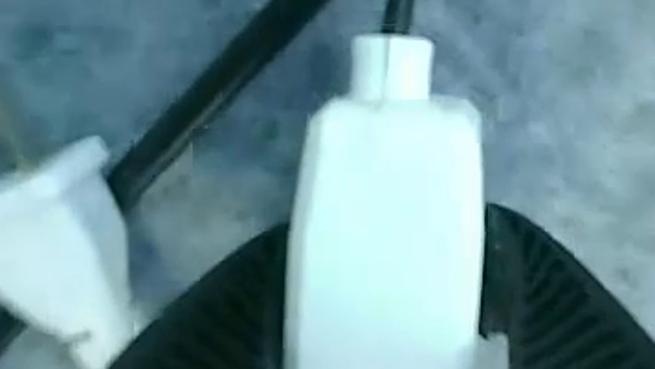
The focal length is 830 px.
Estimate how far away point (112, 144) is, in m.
0.124
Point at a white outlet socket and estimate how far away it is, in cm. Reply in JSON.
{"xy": [384, 167], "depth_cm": 10.5}
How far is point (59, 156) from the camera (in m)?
0.118
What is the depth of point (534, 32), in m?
0.126
